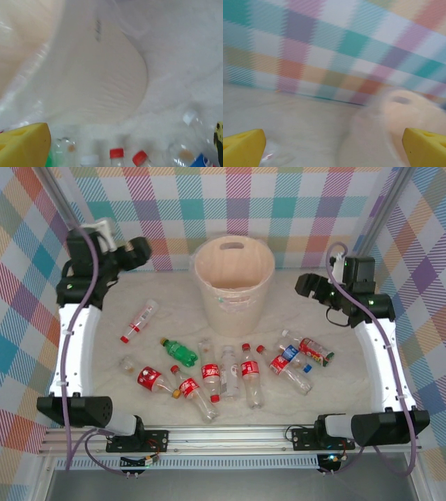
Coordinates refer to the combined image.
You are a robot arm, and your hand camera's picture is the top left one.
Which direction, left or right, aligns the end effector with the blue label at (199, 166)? My answer: right.
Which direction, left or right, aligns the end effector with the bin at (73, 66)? My answer: left.
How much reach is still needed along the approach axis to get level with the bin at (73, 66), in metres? 0.130 m in the pointing direction.
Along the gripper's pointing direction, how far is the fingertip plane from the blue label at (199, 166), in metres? Something like 0.128 m.
